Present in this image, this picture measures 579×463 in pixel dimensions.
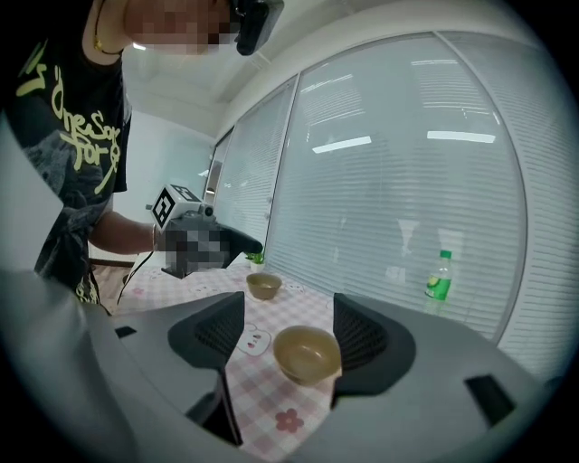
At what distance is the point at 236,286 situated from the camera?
1.440ft

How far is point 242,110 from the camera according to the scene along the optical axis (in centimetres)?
142.2

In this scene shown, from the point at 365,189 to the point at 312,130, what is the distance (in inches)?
18.16

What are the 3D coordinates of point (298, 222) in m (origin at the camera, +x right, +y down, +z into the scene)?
(0.041, -0.030, 0.656)

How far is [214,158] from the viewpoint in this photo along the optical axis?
2.09 metres

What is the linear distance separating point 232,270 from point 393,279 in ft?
2.08

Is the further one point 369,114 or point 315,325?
point 369,114

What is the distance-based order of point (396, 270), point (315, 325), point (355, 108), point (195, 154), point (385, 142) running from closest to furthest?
point (315, 325) → point (396, 270) → point (385, 142) → point (355, 108) → point (195, 154)

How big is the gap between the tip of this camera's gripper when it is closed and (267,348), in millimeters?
207

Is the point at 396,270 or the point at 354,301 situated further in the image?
the point at 396,270

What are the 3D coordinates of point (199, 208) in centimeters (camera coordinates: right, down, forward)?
(-16.7, -3.6, 22.1)

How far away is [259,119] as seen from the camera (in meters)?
1.09

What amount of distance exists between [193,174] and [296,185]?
7.268 ft

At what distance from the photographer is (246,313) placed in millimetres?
305

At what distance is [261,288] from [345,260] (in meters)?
0.32

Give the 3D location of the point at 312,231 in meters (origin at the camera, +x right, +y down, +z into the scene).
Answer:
(0.098, 0.013, 0.601)

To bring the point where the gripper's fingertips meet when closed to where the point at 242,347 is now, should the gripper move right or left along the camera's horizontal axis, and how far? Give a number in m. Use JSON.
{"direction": "left", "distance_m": 0.082}

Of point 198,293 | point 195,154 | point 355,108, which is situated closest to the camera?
point 198,293

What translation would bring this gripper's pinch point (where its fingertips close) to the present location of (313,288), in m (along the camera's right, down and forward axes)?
(0.100, 0.196, 0.416)

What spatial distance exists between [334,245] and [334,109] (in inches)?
27.47

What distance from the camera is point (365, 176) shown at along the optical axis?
0.46 meters

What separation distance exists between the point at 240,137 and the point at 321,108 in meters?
1.07

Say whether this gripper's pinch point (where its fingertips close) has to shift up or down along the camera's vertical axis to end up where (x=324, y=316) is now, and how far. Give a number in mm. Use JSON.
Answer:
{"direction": "down", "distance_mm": 199}

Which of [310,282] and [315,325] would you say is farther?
[310,282]

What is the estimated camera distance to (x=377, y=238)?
16.58 inches

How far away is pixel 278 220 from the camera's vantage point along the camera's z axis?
0.75m

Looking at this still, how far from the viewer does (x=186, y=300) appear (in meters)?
0.28
